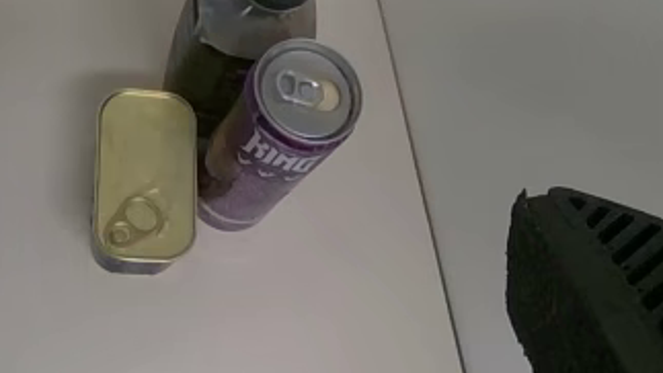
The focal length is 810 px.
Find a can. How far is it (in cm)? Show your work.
Pixel: (294, 113)
Edge pixels: (233, 109), (313, 169)
Size in the image = sqrt((313 - 233)^2 + (169 - 109)^2) = 100 px
Actual size ≈ 4.9 cm
Depth = focal length * actual size / size in the image = 810 * 4.9 / 100 = 39.7 cm
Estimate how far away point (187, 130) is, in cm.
46.7
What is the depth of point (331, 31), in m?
0.58
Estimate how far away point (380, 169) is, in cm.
55.8
